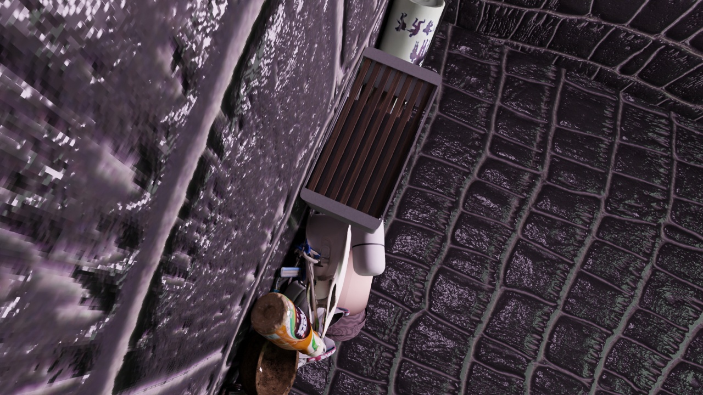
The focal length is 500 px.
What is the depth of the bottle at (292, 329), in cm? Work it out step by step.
Edges: (257, 299), (320, 354)
Actual span ≈ 12.1 cm
Span in the image = √((320 - 257)² + (354 - 299)²) = 84 px
Distance from the camera = focal length · actual span / span in the image = 500 · 12.1 / 84 = 72.0 cm
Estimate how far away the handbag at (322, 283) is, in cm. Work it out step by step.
Edges: (333, 218), (319, 335)
Actual span ≈ 20.0 cm
Span in the image = √((333 - 319)² + (335 - 218)²) = 118 px
Distance from the camera = focal length · actual span / span in the image = 500 · 20.0 / 118 = 84.7 cm
